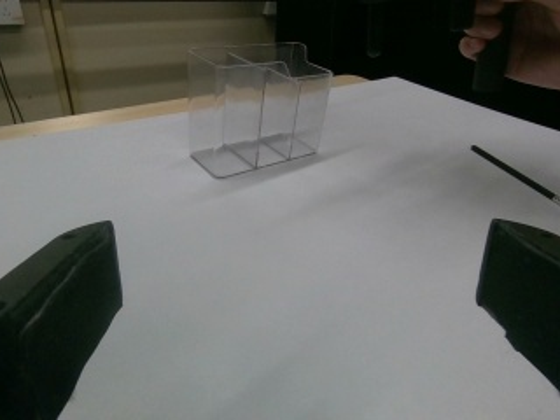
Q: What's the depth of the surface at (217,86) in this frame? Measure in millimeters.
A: 298
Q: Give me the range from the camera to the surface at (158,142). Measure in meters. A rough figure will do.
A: 0.39
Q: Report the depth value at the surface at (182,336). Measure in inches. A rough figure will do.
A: 8
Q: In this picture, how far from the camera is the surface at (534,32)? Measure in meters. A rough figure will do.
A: 0.31
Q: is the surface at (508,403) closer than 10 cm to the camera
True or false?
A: false
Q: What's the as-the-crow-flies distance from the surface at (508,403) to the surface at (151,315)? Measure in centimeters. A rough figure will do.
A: 19
